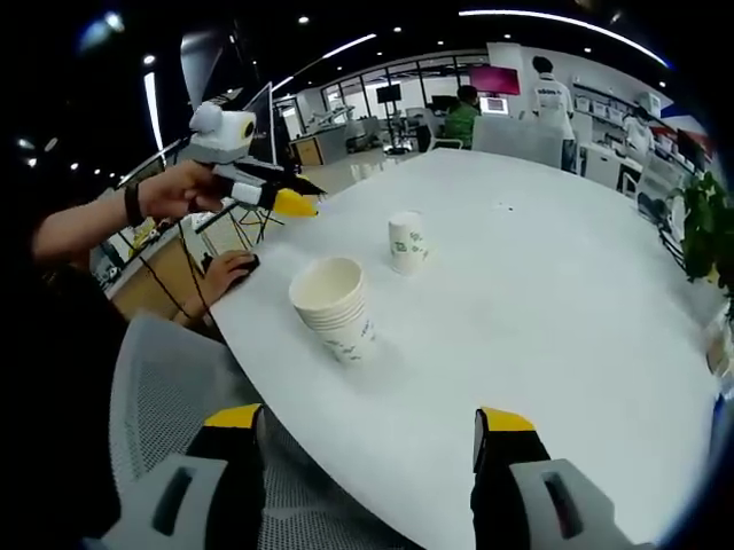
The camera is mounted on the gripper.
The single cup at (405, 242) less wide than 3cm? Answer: No
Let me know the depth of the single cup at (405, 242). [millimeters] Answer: 344mm
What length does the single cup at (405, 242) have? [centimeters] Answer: 9.6cm
